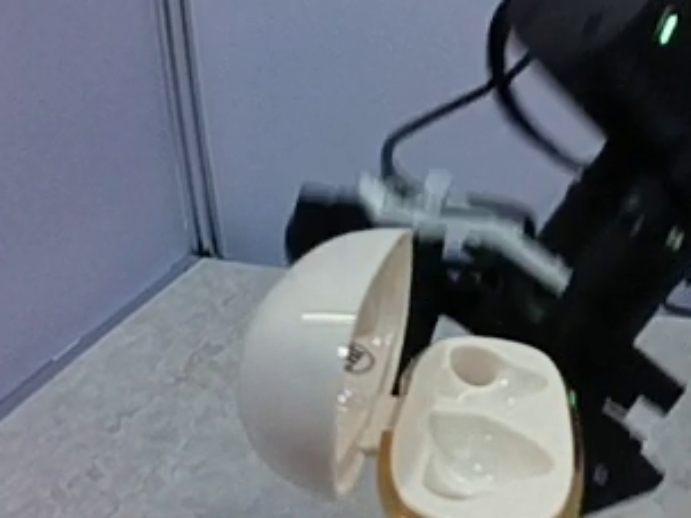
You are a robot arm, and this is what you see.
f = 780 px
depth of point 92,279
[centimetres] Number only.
85.8
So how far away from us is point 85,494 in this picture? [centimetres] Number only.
59.7
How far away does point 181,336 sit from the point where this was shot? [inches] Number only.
32.0
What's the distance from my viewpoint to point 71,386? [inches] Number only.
29.2
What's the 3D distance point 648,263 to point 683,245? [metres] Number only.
0.016
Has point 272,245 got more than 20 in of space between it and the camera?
Yes
